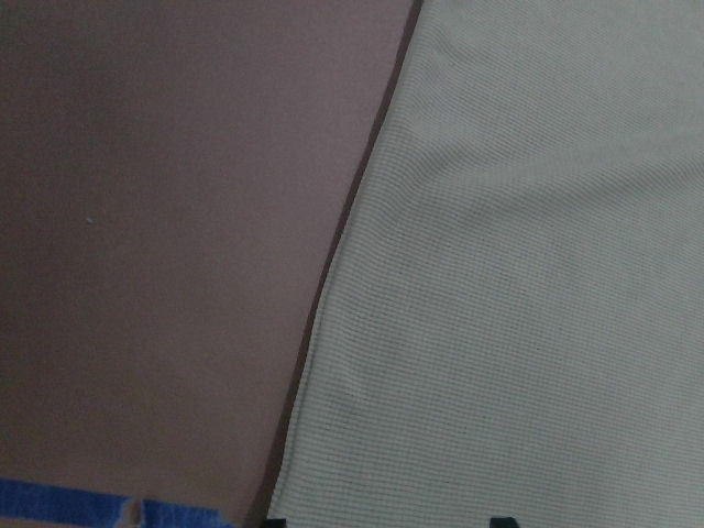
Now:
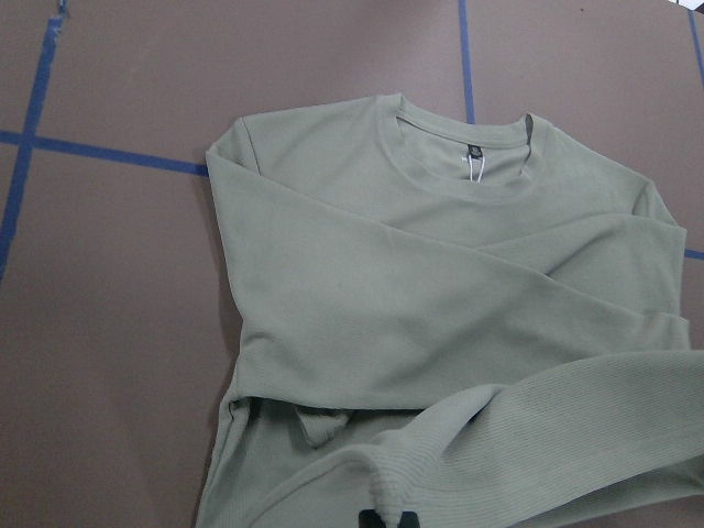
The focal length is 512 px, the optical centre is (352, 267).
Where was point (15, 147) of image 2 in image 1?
out of view
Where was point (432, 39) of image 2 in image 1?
out of view
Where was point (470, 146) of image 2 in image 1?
out of view
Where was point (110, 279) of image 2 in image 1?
out of view
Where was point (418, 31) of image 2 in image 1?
out of view
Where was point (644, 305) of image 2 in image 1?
out of view
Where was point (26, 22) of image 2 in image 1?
out of view
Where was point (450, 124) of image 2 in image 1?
out of view
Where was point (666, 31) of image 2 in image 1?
out of view
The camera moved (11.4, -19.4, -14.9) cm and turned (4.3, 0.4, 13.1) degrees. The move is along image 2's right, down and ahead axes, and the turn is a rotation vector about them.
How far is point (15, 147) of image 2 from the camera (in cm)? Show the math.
Same point in image 1: out of view, so can't triangulate
Estimated depth ≈ 38.3 cm
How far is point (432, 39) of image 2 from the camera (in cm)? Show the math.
Same point in image 1: out of view, so can't triangulate
Estimated depth ≈ 55.9 cm
